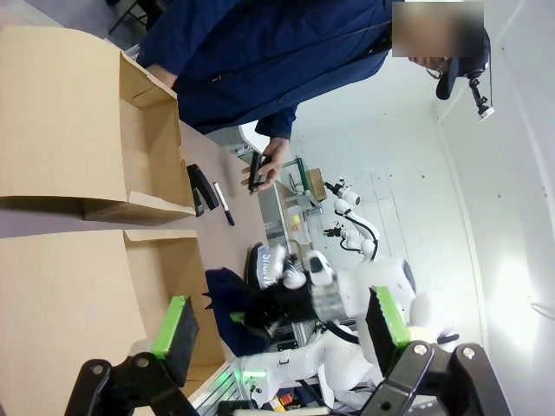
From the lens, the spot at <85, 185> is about 0.299 m away.
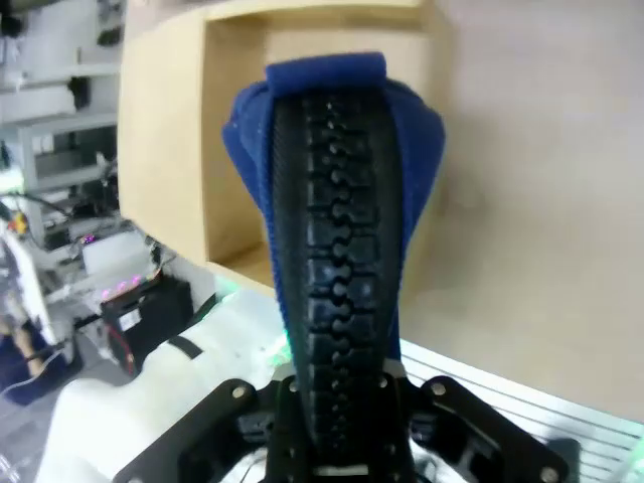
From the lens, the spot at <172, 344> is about 0.465 m away.
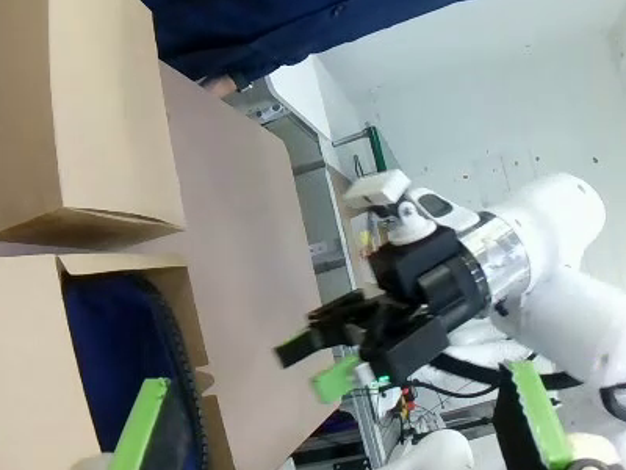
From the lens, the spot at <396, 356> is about 0.400 m away.
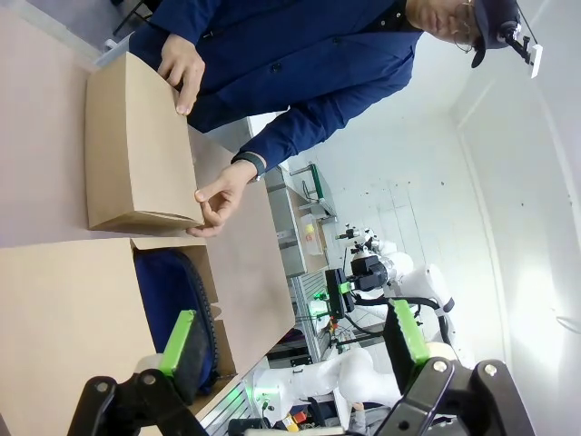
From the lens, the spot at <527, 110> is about 2.138 m away.
